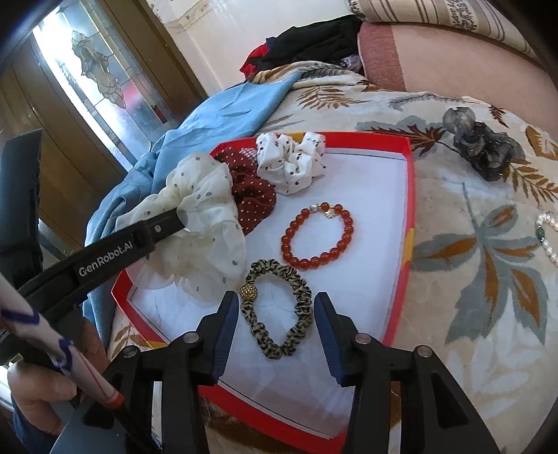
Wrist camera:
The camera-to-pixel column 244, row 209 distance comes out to 0.189m.
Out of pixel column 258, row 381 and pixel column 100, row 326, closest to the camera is pixel column 258, row 381.
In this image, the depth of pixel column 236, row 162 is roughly 0.199m.
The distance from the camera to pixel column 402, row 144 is 0.179m.
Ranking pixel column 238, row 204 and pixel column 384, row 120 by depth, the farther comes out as pixel column 384, row 120.
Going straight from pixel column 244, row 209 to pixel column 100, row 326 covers 0.246m.
